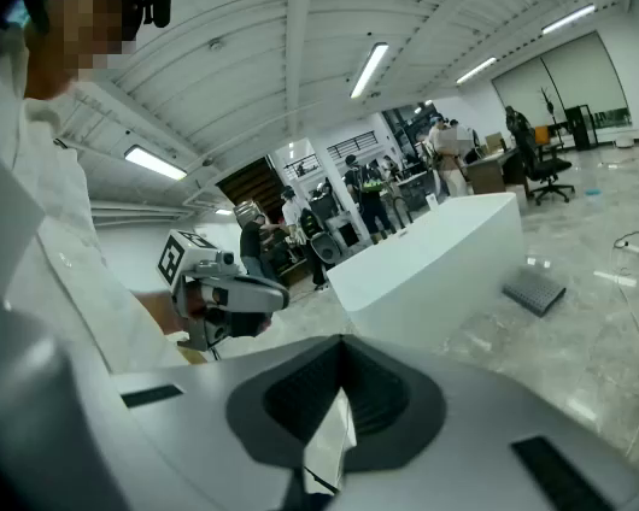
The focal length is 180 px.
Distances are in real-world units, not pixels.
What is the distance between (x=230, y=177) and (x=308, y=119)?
7.202ft

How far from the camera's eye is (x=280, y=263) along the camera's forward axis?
3834 millimetres

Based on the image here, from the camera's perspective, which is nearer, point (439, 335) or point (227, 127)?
point (439, 335)

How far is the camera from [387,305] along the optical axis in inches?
32.44

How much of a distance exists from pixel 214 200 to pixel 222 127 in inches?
105.24

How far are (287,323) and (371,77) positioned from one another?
447.4cm

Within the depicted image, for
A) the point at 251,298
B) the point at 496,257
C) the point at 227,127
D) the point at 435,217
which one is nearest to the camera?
the point at 251,298

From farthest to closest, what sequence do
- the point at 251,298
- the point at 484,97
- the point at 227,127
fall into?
the point at 484,97, the point at 227,127, the point at 251,298

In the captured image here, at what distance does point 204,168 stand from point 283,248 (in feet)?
7.49

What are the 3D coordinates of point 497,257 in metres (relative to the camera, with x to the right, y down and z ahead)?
(1.158, 0.032, 0.862)

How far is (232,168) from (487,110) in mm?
7338

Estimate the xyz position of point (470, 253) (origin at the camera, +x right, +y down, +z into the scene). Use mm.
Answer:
(858, 2, 826)

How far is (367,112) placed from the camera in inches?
135.32

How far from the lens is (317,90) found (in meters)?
2.40

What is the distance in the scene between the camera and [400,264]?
984 mm

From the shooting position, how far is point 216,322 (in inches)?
9.58

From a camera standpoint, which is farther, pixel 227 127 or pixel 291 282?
pixel 291 282

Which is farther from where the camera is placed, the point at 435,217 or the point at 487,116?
the point at 487,116

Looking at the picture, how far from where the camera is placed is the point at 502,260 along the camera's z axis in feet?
2.88

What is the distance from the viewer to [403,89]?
3086 millimetres

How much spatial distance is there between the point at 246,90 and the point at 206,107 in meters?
0.57

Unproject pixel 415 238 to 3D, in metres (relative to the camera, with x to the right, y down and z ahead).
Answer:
(0.692, -0.122, 1.195)

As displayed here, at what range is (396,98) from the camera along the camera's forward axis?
3405 millimetres
